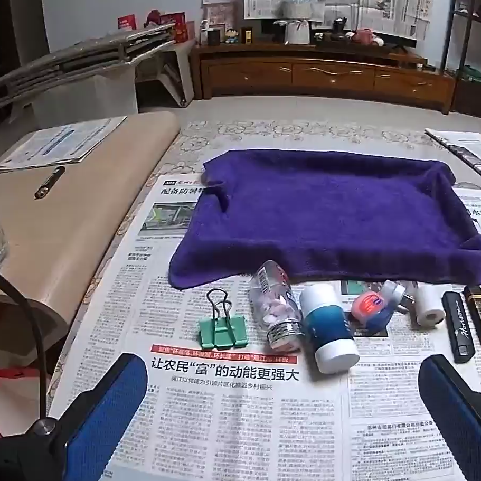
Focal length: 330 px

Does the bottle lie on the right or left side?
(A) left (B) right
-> B
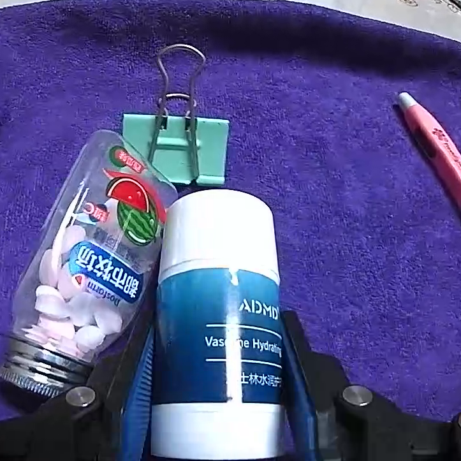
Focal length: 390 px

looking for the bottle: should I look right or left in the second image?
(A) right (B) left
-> B
